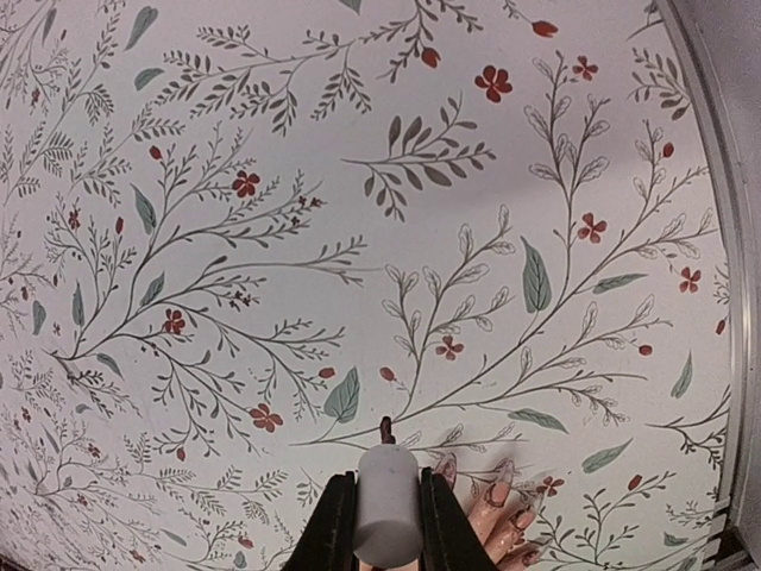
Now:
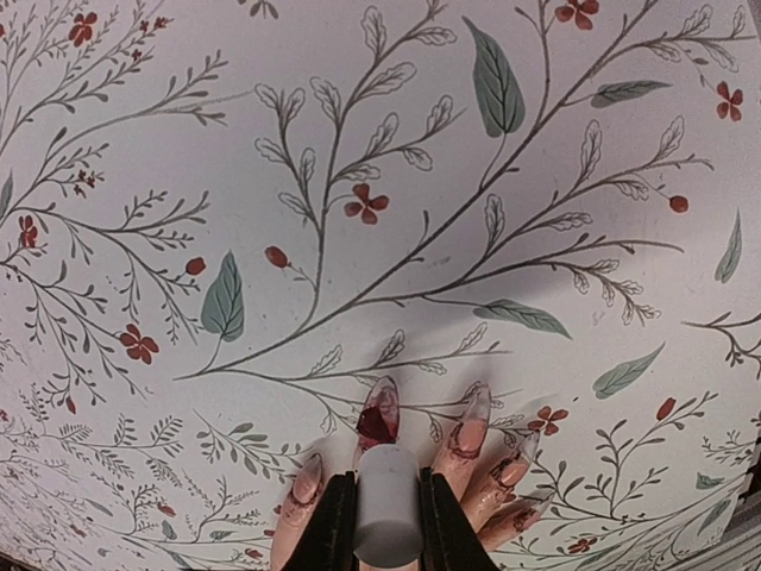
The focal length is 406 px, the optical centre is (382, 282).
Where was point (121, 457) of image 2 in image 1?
[218, 498]
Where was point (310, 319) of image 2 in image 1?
[403, 413]
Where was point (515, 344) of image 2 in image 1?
[531, 435]
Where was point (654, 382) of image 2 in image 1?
[625, 463]
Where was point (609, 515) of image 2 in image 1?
[594, 561]
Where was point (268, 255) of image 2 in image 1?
[381, 372]
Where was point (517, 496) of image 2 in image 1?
[526, 540]
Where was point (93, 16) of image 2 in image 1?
[255, 177]
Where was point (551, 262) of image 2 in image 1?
[558, 387]
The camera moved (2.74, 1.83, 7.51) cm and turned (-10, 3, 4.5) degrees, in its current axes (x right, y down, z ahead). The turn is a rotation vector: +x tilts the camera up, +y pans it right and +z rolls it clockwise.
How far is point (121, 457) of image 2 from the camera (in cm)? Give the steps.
Same point in image 1: (218, 498)
Lens distortion: too large to triangulate
Depth: about 17.2 cm
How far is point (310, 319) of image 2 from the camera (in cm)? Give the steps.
Same point in image 1: (403, 413)
Lens distortion: small
Corrected for the turn = (403, 413) rotated by (10, -3, -4.5) degrees = (388, 337)
Parallax in x = 388 - 310 = 78 px
Pixels from centre = 388 - 382 = 6 px
Depth = (focal length * move right - pixels from centre * move ahead) / parallax = (406 * 2.74 - 6 * 7.51) / 78 = (1112.44 - 45.06) / 78 = 1067.38 / 78 = 13.7 cm
